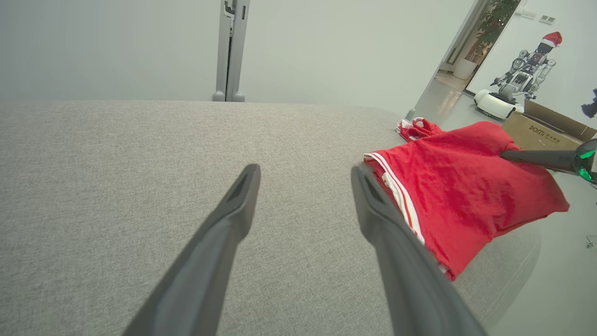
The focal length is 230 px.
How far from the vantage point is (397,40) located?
3.075ft

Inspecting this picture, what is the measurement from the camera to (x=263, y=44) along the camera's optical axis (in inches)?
28.69

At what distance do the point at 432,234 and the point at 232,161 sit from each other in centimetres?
26.8

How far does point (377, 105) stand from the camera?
45.02 inches

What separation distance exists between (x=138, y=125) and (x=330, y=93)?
79.5cm

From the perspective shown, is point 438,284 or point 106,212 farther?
point 106,212

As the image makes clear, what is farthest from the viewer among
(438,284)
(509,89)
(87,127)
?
(509,89)

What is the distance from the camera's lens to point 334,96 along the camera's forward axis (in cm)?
98.9

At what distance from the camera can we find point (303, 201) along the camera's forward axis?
266 millimetres

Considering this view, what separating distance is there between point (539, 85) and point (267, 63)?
3797 millimetres

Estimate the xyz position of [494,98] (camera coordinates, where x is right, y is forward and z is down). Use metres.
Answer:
(2.524, 2.833, -0.799)

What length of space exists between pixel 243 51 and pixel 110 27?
0.342 metres

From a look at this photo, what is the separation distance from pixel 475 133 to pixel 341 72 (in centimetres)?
68.2

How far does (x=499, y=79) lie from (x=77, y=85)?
4.157 meters

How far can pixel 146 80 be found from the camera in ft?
2.092

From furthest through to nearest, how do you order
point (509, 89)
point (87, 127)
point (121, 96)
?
point (509, 89)
point (121, 96)
point (87, 127)

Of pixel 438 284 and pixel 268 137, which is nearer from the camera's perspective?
pixel 438 284

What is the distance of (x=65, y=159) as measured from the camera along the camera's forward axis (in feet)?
0.733

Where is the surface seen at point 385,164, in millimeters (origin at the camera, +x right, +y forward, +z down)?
(131, 339, 6)

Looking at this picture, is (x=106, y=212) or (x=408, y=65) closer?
(x=106, y=212)

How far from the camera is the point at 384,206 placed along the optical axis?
8.1 centimetres

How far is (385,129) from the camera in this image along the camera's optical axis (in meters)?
0.524

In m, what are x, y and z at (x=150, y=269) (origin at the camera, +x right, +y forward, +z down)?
(-0.114, 0.169, 0.084)
